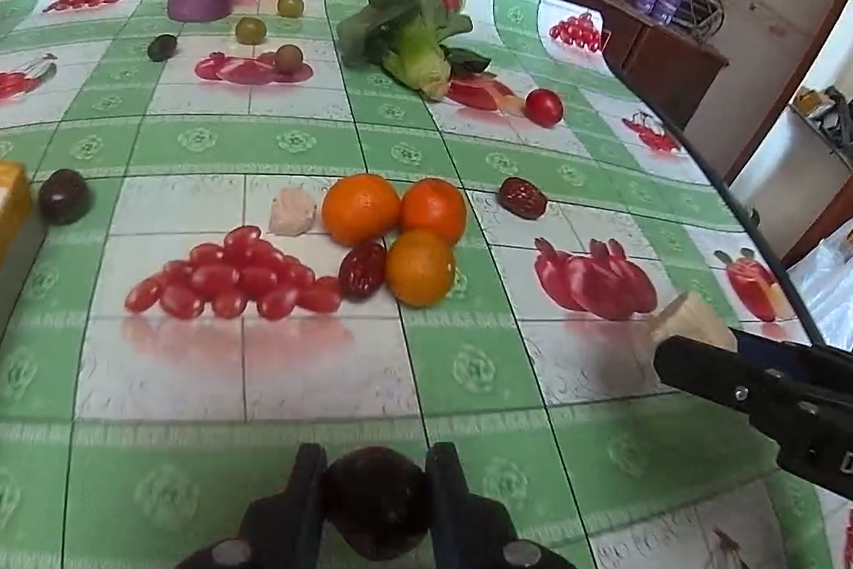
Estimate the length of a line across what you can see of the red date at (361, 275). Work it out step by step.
Real size ≈ 2.5 cm
Edge pixels: (360, 300), (364, 242)
Size in pixels = sqrt((364 - 360)^2 + (300 - 242)^2) = 58 px
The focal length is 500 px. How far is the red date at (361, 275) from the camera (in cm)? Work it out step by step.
Distance = focal length * real size / size in pixels = 500 * 2.5 / 58 = 21.6 cm
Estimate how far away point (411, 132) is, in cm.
30.7
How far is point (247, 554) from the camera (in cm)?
7.4
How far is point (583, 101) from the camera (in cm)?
42.2
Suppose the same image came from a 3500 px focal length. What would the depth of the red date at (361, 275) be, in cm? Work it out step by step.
Distance = focal length * real size / size in pixels = 3500 * 2.5 / 58 = 150.9 cm
